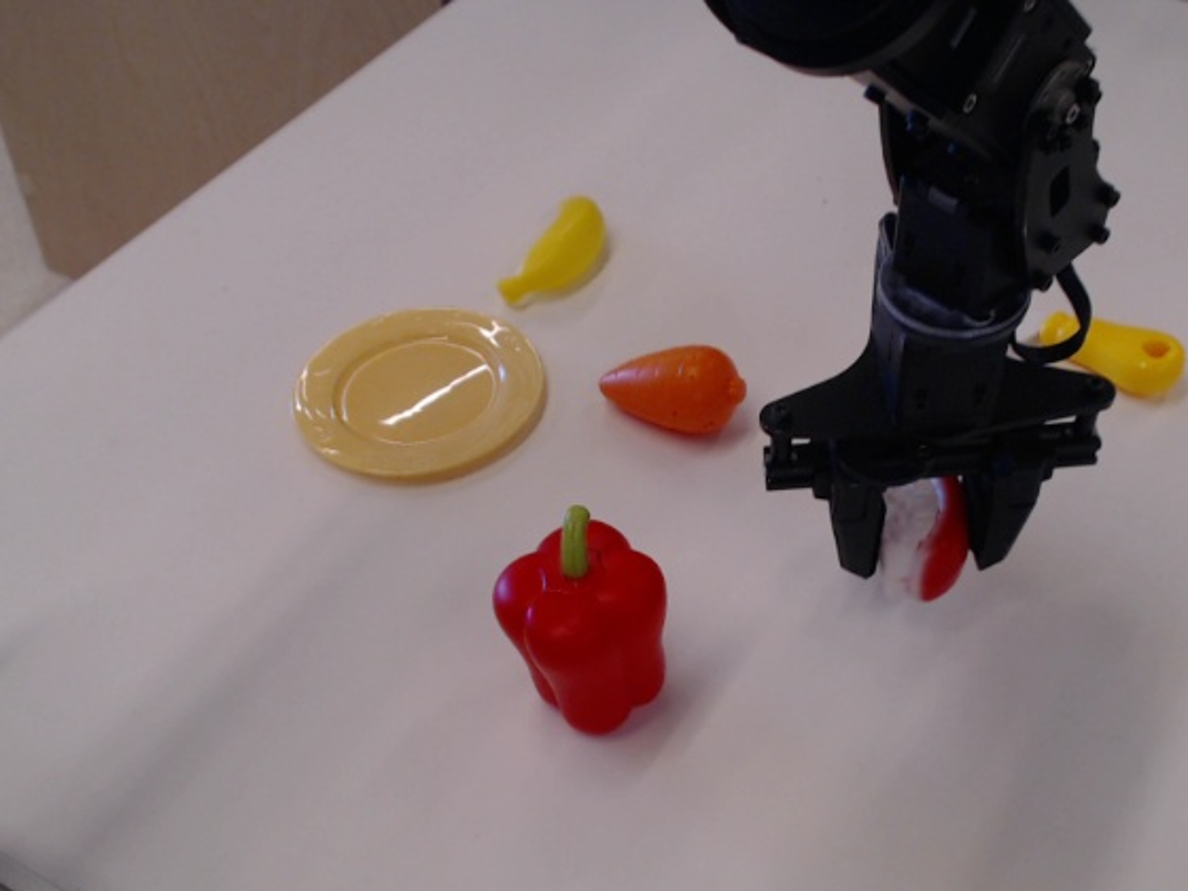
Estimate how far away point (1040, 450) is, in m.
0.38
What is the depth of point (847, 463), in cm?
38.0
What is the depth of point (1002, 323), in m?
0.33
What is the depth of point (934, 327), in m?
0.33
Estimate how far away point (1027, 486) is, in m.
0.39
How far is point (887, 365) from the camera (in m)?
0.37
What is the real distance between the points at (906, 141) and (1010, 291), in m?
0.05
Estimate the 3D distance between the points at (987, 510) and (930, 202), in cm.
12.2
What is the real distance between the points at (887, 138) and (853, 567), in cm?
14.7
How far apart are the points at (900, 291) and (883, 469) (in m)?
0.07
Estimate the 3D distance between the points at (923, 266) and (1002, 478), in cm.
8.3
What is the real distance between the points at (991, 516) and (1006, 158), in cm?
12.1
